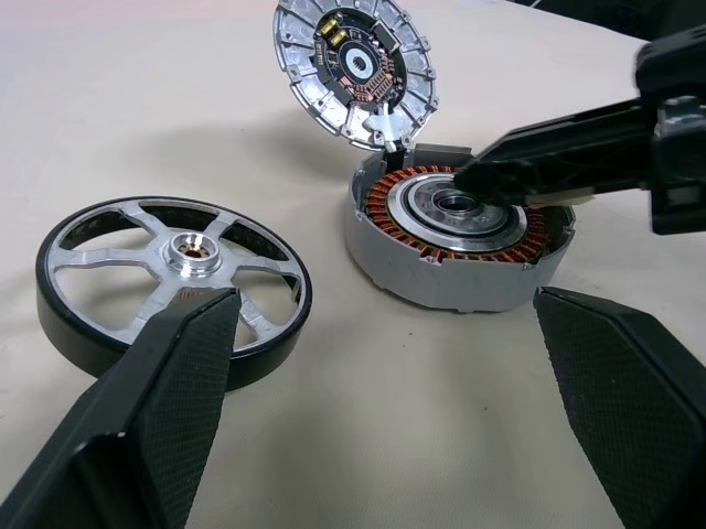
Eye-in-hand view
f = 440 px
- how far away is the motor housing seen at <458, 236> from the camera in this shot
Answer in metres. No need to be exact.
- 0.17 m
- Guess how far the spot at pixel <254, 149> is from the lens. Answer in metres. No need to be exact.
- 0.24 m
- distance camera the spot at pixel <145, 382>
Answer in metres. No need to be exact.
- 0.06 m
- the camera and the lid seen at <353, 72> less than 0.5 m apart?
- Yes
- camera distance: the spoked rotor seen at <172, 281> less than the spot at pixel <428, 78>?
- Yes
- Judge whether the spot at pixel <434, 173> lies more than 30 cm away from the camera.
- No
